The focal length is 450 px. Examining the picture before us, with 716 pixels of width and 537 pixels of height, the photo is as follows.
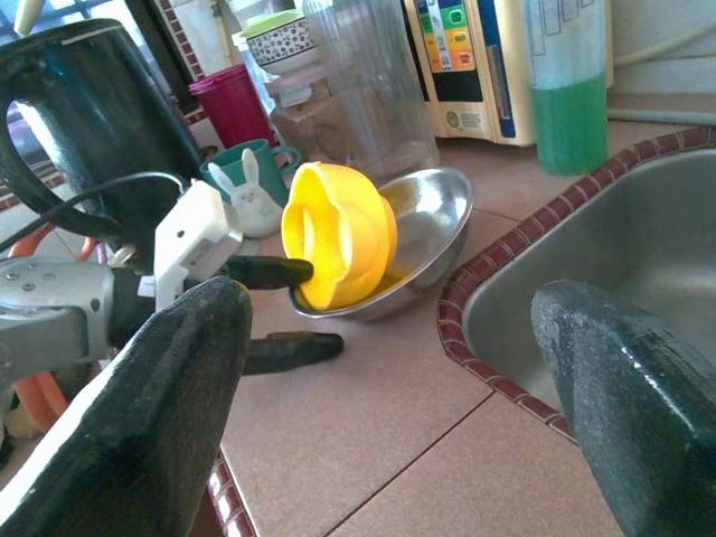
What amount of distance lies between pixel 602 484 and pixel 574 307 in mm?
32

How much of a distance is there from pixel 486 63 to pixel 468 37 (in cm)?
3.0

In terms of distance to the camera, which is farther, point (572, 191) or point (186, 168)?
point (186, 168)

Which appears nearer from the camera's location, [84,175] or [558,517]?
[558,517]

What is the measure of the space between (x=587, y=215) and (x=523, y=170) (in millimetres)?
80

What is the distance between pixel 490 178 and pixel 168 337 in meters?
0.418

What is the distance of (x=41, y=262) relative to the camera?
0.259 meters

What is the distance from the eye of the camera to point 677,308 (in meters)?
0.423

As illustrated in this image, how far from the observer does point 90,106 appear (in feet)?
1.500

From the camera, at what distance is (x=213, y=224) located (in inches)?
9.06

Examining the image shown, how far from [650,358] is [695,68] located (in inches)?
20.08

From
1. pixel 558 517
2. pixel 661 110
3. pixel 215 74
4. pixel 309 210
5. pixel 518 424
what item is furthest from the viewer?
pixel 215 74

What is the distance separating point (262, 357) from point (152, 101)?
14.27 inches

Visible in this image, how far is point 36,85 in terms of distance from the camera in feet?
1.411

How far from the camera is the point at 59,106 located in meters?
0.447

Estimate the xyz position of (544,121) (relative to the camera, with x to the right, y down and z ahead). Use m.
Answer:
(0.162, -0.124, 0.387)

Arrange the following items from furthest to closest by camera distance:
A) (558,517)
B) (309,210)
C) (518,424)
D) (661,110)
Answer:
(661,110) > (309,210) > (518,424) > (558,517)

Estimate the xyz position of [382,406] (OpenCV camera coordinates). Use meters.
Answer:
(0.014, 0.083, 0.261)

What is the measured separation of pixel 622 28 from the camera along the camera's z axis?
46.2cm

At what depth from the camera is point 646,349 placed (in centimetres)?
6.6

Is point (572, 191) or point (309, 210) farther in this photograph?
point (572, 191)

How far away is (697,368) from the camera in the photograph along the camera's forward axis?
0.062 meters

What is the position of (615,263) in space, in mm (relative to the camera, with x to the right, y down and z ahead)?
(247, -1, 427)
